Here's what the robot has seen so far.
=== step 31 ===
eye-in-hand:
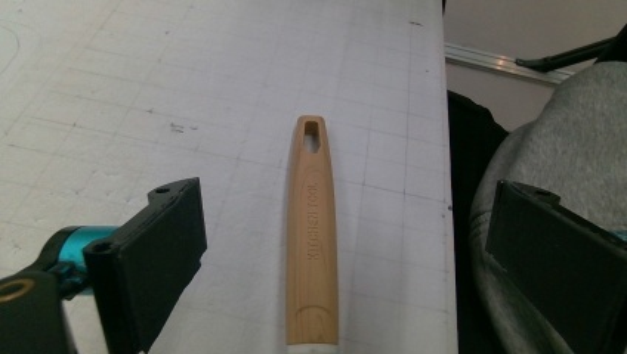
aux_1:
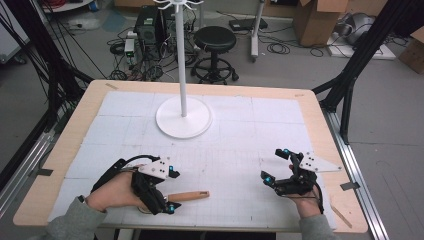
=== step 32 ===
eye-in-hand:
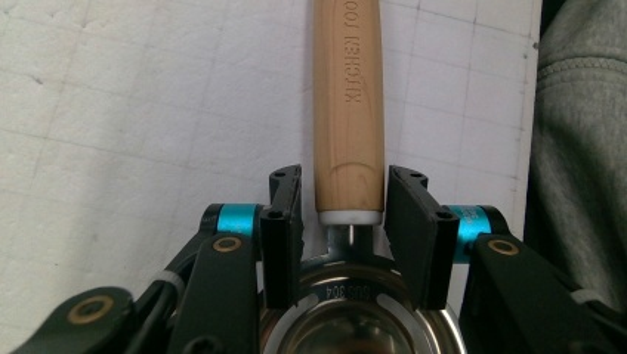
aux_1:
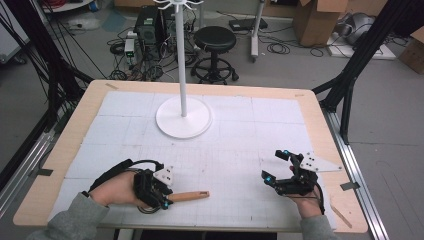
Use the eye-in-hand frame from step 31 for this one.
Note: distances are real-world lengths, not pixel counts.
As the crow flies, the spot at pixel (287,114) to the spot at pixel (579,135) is 232 mm.
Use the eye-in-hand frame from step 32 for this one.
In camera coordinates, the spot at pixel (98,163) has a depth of 106 mm.
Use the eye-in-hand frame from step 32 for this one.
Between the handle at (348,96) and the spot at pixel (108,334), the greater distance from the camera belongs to the handle at (348,96).
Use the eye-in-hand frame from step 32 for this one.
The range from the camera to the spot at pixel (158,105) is 110 mm.
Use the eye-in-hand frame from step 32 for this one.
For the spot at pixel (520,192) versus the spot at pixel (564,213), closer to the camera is the spot at pixel (520,192).
